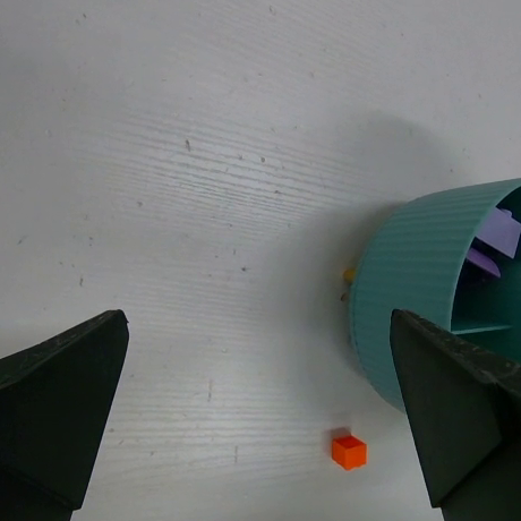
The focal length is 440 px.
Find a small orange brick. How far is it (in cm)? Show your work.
Location: (349, 449)
Edges: (332, 452), (366, 452)
Size in pixels = 366 - 332 = 34 px
Actual size ≈ 2.1 cm
Depth = focal length · actual size / size in pixels = 440 · 2.1 / 34 = 27.2 cm
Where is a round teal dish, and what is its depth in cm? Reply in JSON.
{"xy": [411, 262], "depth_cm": 21.0}
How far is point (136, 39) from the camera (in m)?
0.217
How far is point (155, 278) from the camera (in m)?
0.227
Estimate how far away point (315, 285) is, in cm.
27.0
